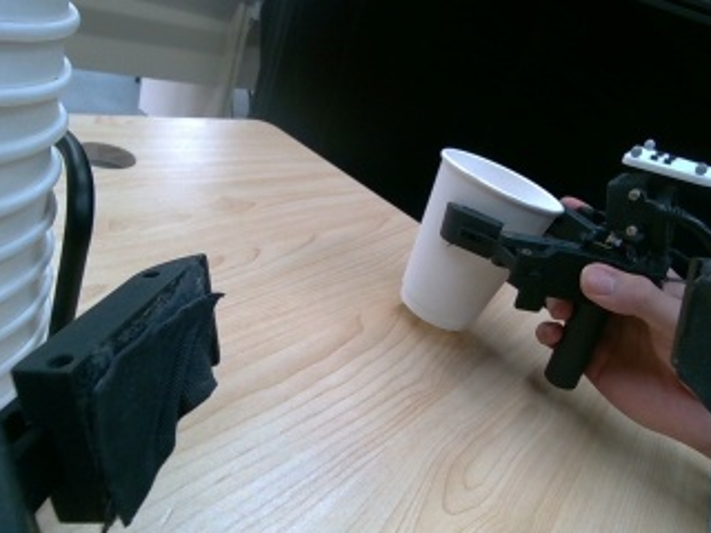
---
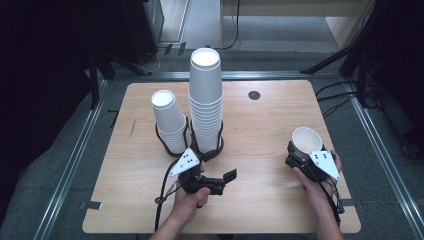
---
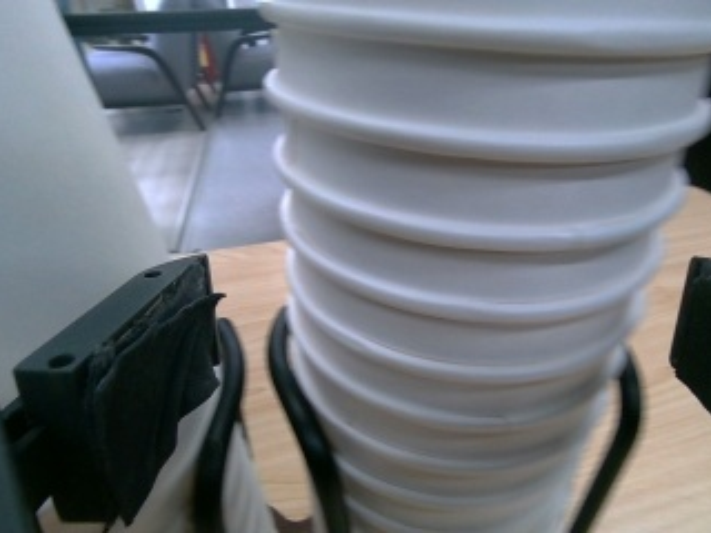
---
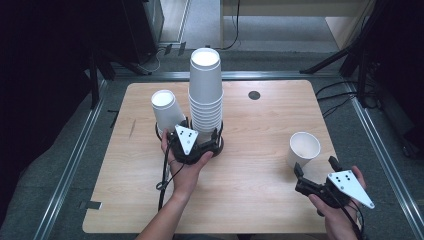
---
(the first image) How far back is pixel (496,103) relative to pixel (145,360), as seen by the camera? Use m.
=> 1.080 m
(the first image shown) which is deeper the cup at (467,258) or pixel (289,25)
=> pixel (289,25)
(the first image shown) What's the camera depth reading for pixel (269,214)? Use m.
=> 0.442 m
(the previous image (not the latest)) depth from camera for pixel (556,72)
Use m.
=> 0.061 m
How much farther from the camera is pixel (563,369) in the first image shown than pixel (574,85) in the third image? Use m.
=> 0.250 m
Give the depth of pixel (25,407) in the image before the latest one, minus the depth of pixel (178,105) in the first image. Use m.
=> -2.067 m
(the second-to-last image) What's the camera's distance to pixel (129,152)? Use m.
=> 2.852 m
